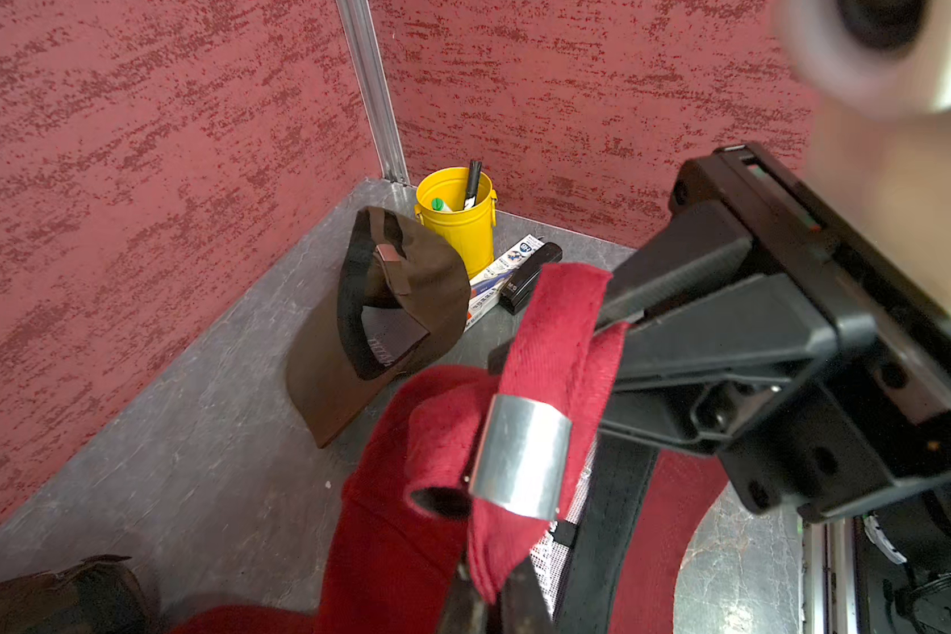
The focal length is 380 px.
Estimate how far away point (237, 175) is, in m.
0.493
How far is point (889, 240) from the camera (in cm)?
9.1
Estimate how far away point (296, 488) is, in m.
0.391
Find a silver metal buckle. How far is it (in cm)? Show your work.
Position in the image: (521, 463)
Edges: (482, 446), (565, 467)
Size in pixels = √((565 - 482)² + (467 - 446)²) = 86 px
Physical size ≈ 1.7 cm
Depth = focal length · physical size / size in pixels = 380 · 1.7 / 86 = 7.5 cm
